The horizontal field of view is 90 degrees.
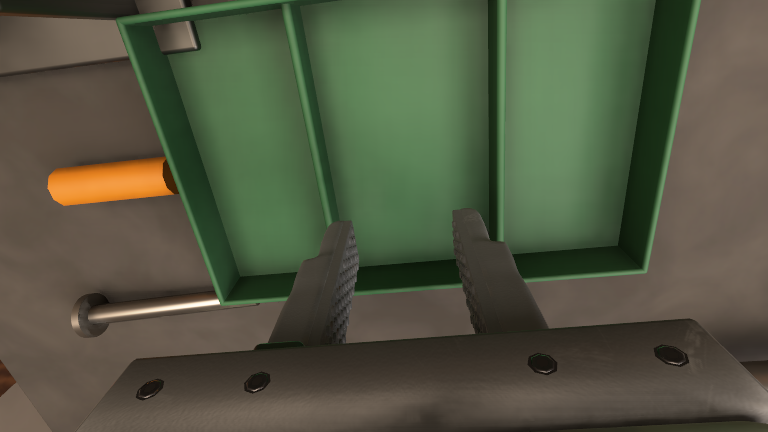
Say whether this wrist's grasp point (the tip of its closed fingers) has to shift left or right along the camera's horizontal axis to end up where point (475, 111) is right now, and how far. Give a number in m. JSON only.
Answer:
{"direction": "right", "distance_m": 0.035}

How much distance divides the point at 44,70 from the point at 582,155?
0.258 m

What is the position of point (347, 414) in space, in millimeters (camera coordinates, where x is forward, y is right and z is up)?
(62, -6, -32)

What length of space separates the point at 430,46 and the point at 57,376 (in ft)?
1.094

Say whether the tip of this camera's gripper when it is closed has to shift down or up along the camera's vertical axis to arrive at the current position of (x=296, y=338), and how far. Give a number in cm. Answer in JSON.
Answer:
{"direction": "down", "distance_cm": 2.3}

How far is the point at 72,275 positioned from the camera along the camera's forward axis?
238 millimetres

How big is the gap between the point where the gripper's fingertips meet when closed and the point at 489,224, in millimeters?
65

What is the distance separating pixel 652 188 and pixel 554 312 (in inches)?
3.77

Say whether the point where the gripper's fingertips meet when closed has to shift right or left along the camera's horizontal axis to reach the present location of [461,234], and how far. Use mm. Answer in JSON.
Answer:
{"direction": "right", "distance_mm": 19}

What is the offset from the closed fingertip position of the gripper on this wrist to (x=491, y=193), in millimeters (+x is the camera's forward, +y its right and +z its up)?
(31, 45, 20)

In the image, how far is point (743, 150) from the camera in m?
0.191

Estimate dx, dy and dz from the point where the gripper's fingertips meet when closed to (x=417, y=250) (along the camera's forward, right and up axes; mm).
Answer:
(54, 10, -11)

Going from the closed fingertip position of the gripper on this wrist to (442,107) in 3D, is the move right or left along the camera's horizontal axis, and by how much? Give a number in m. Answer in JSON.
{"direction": "right", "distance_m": 0.019}

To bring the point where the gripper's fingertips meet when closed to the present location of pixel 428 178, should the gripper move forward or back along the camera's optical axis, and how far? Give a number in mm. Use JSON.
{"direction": "forward", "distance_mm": 36}

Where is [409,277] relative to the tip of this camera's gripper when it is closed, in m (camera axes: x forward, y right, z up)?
(0.044, 0.005, -0.025)

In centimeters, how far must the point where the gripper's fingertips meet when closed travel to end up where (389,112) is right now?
6.2

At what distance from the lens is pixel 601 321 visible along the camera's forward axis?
0.239 metres

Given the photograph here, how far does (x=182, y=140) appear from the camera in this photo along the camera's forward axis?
18.4cm

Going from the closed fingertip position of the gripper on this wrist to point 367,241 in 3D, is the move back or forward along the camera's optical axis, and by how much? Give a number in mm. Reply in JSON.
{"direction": "forward", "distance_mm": 53}

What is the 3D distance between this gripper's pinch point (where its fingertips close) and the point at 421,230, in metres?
0.050
